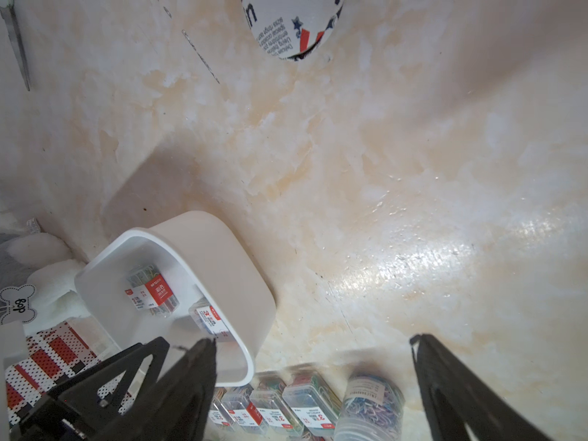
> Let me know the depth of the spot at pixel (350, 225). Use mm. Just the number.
192
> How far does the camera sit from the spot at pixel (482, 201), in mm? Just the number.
145
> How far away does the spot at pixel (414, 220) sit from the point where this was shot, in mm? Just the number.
168
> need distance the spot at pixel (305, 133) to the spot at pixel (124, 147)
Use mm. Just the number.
214
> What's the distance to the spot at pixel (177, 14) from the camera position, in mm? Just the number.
190
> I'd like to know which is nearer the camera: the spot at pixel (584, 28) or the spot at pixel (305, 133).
spot at pixel (584, 28)
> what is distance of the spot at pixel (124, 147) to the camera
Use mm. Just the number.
279
